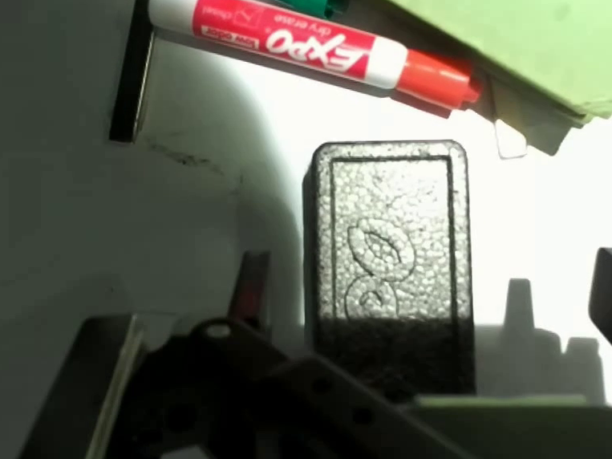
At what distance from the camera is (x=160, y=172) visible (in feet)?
0.746

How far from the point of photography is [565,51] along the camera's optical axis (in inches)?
6.85

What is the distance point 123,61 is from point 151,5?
2.7 centimetres

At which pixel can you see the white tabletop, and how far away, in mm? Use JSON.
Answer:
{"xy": [32, 202], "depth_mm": 236}

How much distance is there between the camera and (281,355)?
10.1 cm

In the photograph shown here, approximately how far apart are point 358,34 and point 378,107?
28 millimetres

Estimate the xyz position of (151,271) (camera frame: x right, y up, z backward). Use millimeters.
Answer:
(-60, -16, -231)

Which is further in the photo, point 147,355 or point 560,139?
point 560,139

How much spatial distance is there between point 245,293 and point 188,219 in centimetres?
10.4

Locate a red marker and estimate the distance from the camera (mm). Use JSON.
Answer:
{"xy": [297, 36], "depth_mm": 202}

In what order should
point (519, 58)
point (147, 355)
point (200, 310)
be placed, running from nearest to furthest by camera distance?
point (147, 355) → point (519, 58) → point (200, 310)

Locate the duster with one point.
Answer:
(390, 202)

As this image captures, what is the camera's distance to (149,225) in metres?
0.230

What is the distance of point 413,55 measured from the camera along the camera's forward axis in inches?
7.80

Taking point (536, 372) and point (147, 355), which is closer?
point (147, 355)

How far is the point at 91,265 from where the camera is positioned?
234 mm

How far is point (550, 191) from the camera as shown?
207 millimetres

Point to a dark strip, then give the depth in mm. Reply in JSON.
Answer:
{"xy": [133, 73], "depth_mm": 223}

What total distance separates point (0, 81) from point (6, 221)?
0.055 m

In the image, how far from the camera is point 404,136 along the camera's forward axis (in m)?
0.213

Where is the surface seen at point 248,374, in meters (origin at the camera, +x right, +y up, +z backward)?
(-0.009, -0.023, -0.096)
